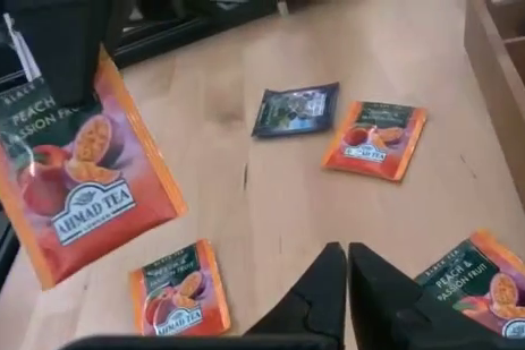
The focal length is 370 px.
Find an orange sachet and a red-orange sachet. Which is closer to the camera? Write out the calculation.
Orange sachet: pixel (177, 290), depth ≈ 25.5 cm
Red-orange sachet: pixel (86, 188), depth ≈ 14.1 cm
Depths: 14.1 < 25.5
Closer: red-orange sachet
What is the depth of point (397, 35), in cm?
38.0
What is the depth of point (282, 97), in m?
0.361
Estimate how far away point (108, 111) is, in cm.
14.2
